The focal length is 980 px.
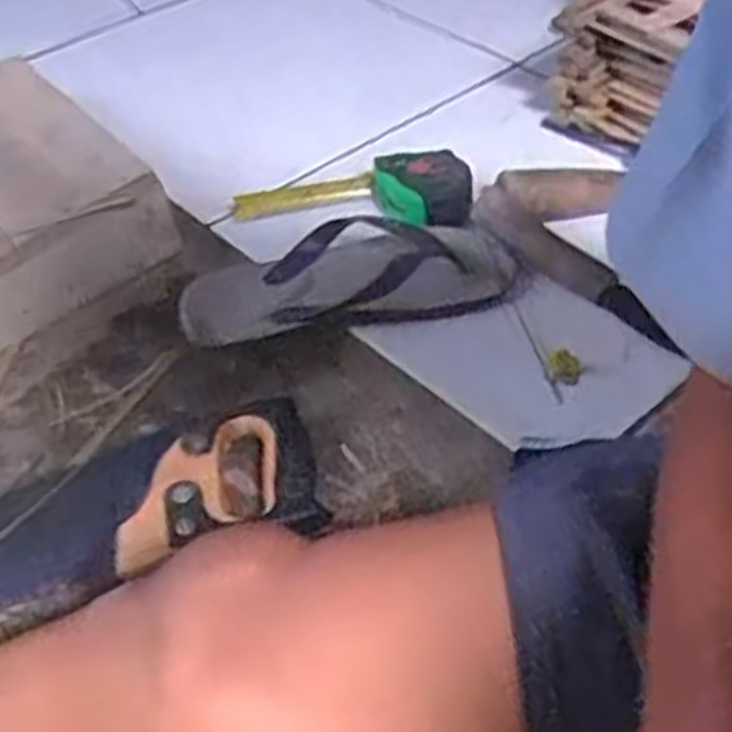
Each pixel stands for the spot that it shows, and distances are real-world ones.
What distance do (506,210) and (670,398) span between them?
0.698 feet

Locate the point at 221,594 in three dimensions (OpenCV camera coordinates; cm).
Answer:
(-6.5, 10.3, 44.8)

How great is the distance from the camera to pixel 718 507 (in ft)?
1.302

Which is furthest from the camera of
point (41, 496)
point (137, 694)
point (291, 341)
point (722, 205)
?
point (291, 341)

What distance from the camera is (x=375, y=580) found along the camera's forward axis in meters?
0.453

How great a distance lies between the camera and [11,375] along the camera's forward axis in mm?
795

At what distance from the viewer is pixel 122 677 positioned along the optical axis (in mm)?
458

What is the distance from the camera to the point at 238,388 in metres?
0.719

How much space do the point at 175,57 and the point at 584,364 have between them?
65.2 centimetres

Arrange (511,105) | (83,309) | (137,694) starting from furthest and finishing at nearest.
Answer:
(511,105) > (83,309) > (137,694)

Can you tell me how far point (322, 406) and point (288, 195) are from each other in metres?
0.209

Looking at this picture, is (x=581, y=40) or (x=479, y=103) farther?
(x=479, y=103)

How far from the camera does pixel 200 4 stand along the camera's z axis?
1084 millimetres

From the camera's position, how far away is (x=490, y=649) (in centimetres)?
45.5

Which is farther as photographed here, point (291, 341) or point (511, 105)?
point (511, 105)

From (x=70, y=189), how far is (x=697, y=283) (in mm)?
587

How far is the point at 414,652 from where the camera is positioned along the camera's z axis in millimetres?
450

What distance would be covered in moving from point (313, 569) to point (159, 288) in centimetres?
46.6

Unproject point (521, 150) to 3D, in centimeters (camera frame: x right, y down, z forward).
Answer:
(14.5, -20.1, 89.8)

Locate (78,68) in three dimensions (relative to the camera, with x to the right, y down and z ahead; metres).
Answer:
(-0.288, -0.298, 0.974)

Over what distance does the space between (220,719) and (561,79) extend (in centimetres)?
64.3

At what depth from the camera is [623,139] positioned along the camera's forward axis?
881 millimetres
